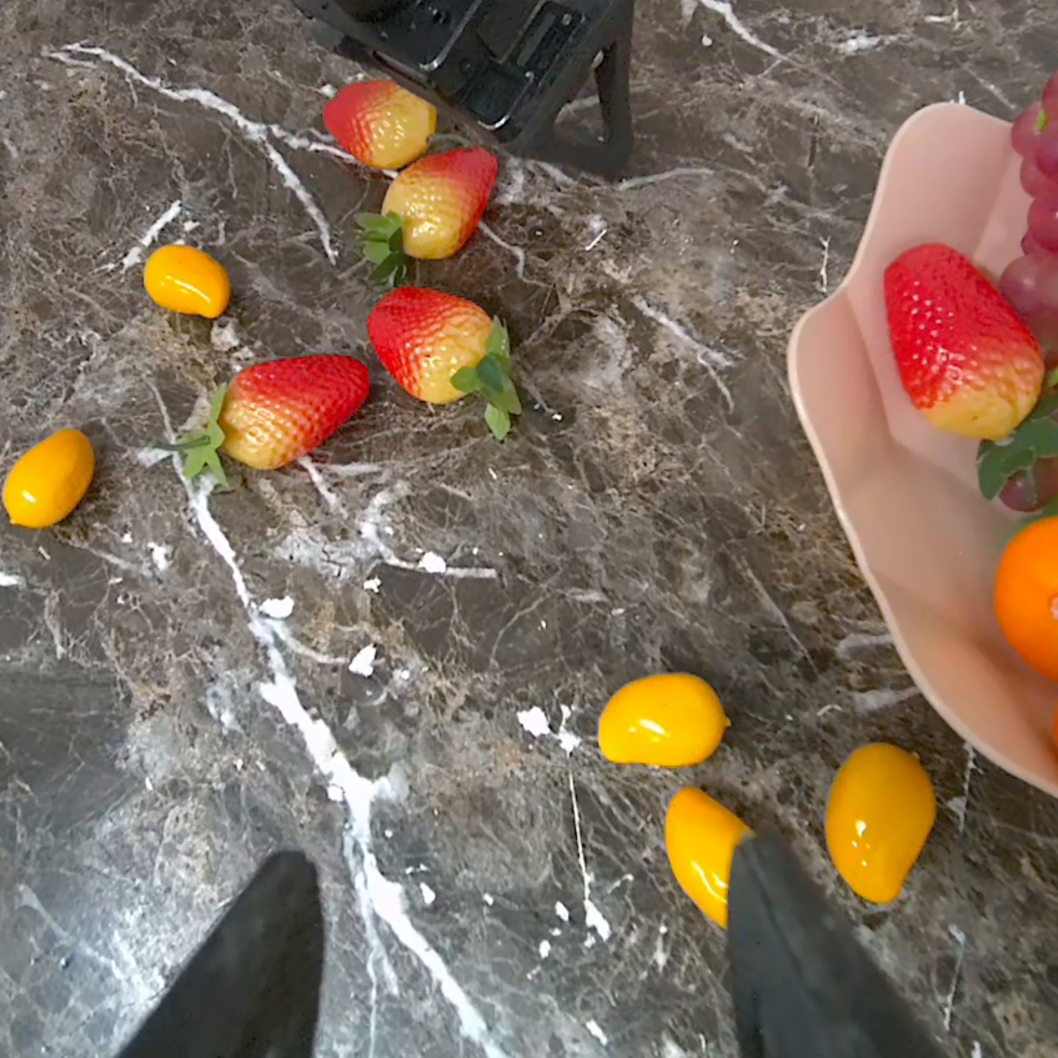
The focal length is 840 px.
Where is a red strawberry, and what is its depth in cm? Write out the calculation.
Location: (964, 345)
Edge pixels: (903, 384), (1008, 304)
Size in pixels = sqrt((1008 - 903)^2 + (384 - 304)^2) = 132 px
True size ≈ 3.8 cm
Depth = focal length * true size / size in pixels = 840 * 3.8 / 132 = 24.2 cm
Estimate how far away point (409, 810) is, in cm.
27.2
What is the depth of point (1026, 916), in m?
0.24
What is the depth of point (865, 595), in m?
0.28
